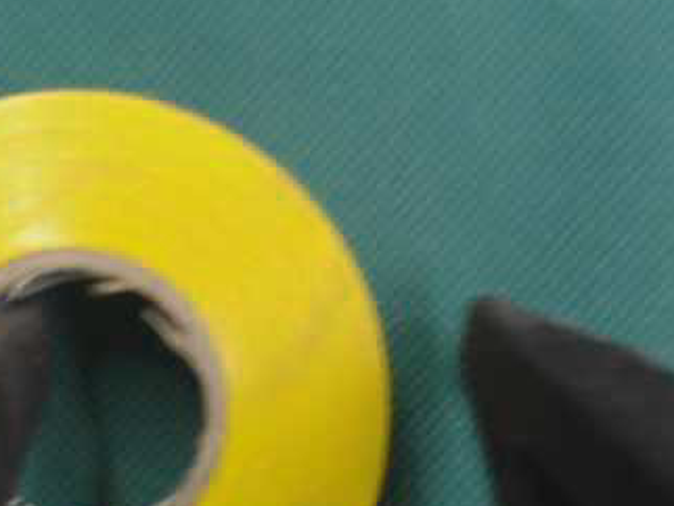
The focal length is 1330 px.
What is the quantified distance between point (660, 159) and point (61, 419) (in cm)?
8.1

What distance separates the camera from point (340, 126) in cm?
16.8

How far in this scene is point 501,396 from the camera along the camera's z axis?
15.1cm

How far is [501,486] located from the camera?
154mm

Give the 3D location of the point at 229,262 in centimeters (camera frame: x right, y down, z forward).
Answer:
(-1.1, 0.1, 13.3)

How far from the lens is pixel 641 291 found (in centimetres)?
17.0

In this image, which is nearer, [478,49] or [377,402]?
[377,402]

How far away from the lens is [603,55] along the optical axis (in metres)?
0.171

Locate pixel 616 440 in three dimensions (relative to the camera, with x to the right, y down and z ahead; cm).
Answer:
(2.4, 1.6, 11.8)

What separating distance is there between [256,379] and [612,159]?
0.198 feet

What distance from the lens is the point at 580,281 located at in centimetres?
16.9

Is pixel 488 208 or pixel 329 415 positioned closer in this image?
pixel 329 415

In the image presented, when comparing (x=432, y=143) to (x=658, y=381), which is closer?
(x=658, y=381)

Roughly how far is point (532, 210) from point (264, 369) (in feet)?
0.162

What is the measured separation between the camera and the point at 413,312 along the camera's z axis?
0.167m

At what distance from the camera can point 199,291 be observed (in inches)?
5.19

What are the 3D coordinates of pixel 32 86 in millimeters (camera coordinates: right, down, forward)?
(-38, -21, 164)

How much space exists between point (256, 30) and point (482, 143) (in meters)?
0.032

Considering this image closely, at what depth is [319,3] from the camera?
168 millimetres
